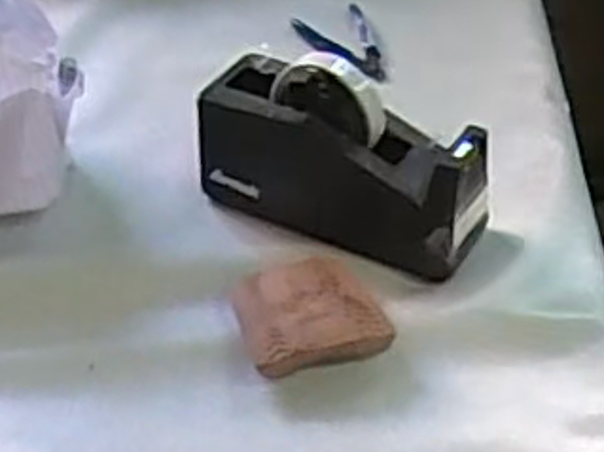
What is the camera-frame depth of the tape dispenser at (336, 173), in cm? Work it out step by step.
Edges: (196, 110), (488, 215)
Real size across the view: about 22.1 cm
Apparent size = sqrt((488 - 196)^2 + (215 - 110)^2) = 310 px
Focal length: about 1060 px
Depth = focal length * real size / apparent size = 1060 * 22.1 / 310 = 75.6 cm
